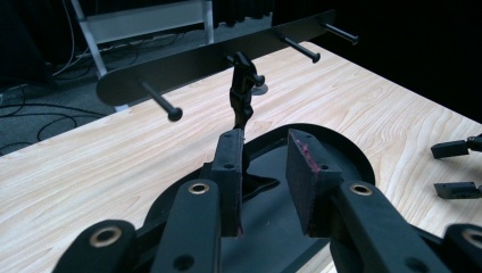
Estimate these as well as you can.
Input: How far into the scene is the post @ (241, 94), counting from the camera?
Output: Roughly 18.5 centimeters from the viewpoint.
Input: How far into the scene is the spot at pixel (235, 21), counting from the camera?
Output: Roughly 228.3 centimeters from the viewpoint.
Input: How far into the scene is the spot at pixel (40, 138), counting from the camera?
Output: Roughly 122.6 centimeters from the viewpoint.
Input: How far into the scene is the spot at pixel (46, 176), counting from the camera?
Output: Roughly 32.0 centimeters from the viewpoint.
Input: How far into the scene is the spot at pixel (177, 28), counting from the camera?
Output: Roughly 200.9 centimeters from the viewpoint.
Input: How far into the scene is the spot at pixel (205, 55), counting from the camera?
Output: Roughly 17.4 centimeters from the viewpoint.
